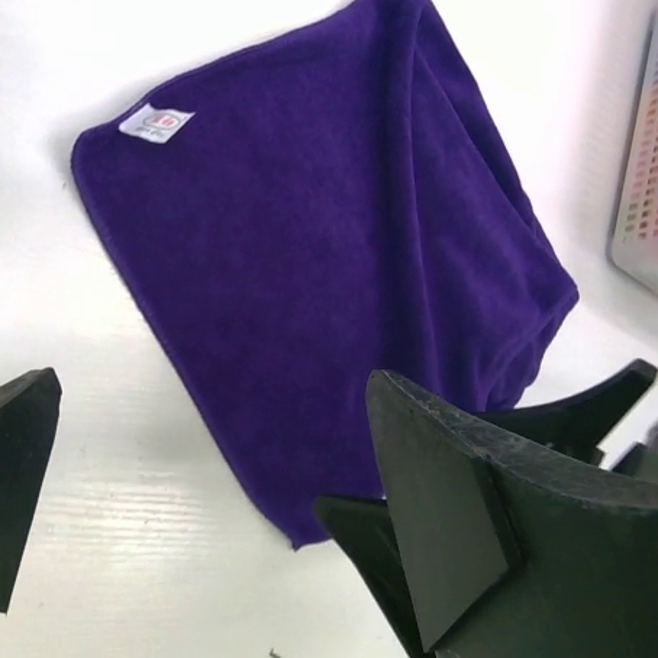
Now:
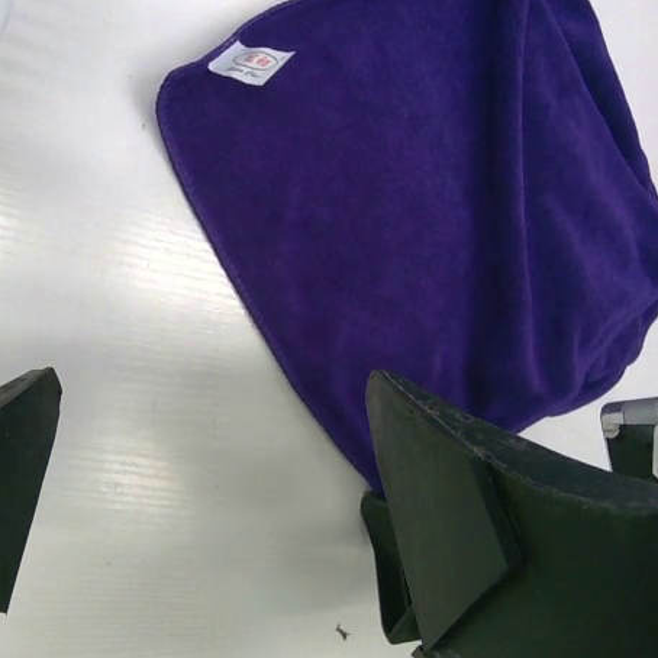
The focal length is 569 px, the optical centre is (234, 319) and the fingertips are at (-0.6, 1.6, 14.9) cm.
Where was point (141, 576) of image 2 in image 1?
[74, 614]
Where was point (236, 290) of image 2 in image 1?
[154, 333]
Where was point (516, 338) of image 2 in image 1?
[422, 366]
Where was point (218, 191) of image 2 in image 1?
[134, 240]
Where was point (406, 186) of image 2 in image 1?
[313, 232]
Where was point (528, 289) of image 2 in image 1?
[429, 321]
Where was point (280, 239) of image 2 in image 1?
[195, 284]
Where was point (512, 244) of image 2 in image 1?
[413, 281]
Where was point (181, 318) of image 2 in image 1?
[105, 361]
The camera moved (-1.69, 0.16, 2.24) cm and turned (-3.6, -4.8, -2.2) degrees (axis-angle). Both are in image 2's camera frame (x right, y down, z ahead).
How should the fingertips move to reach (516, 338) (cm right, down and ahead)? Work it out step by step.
Same point in image 1: (422, 366)
Lens distortion: small
Corrected for the turn = (422, 366) rotated by (3.6, 4.8, 2.2) degrees = (474, 339)
Disparity in x = 474 - 516 = -42 px
Pixels from centre = 474 - 234 = 240 px
Depth = (focal length · move right - pixels from centre · move ahead) / disparity = (569 · (-1.69) - 240 · 2.24) / (-42) = (-961.61 - 537.6) / (-42) = -1499.21 / (-42) = 35.7 cm
Right of the camera ≈ 17.9 cm
Down from the camera ≈ 1.2 cm
From the fingertips = (right, down, depth) - fingertips = (17.9, 1.2, 35.7) - (-0.6, 1.6, 14.9) = (18.5, -0.4, 20.8) cm
Between the fingers? no
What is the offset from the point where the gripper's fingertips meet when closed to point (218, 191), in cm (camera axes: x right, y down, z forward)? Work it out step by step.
Same point in image 1: (134, 240)
Lens distortion: small
Corrected for the turn = (134, 240) rotated by (3.6, 4.8, 2.2) degrees = (186, 201)
Disparity in x = 186 - 218 = -32 px
Pixels from centre = 186 - 234 = -48 px
Depth = (focal length · move right - pixels from centre · move ahead) / disparity = (569 · (-1.69) - (-48) · 2.24) / (-32) = (-961.61 - (-107.52)) / (-32) = -854.09 / (-32) = 26.7 cm
Right of the camera = (x - centre x) · depth / focal length = (218 - 234) · 26.7 / 569 = -0.8 cm
Down from the camera = (y - centre y) · depth / focal length = (191 - 319) · 26.7 / 569 = -6.0 cm
From the fingertips = (right, down, depth) - fingertips = (-0.8, -6.0, 26.7) - (-0.6, 1.6, 14.9) = (-0.2, -7.6, 11.8) cm
Between the fingers? no
